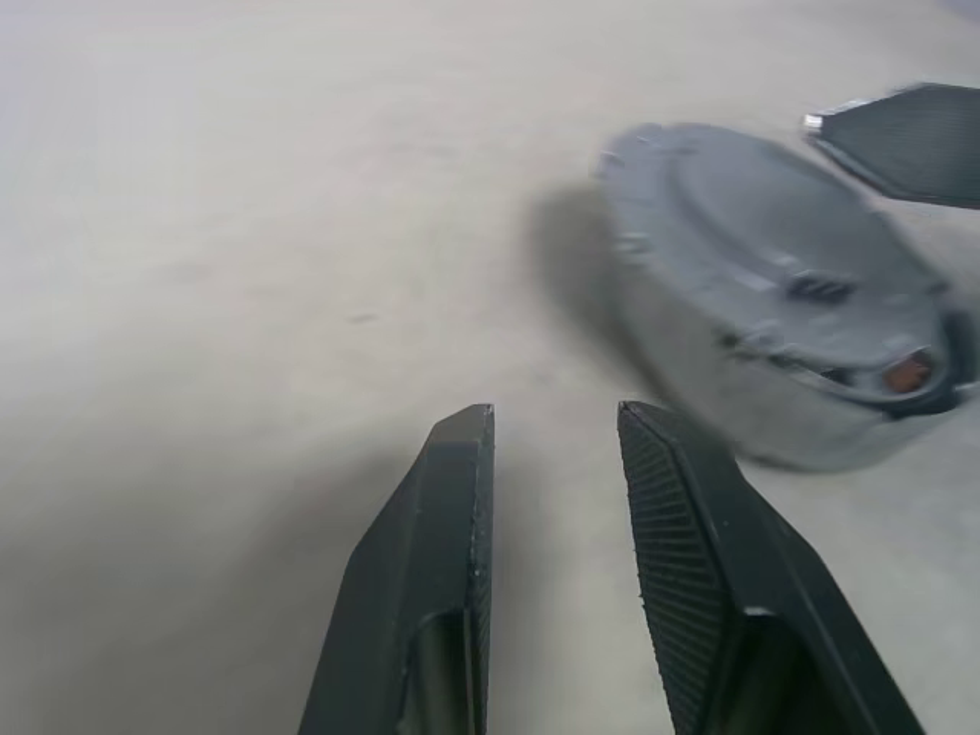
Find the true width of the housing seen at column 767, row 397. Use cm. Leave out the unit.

10.1

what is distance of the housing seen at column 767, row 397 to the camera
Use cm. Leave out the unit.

12.4

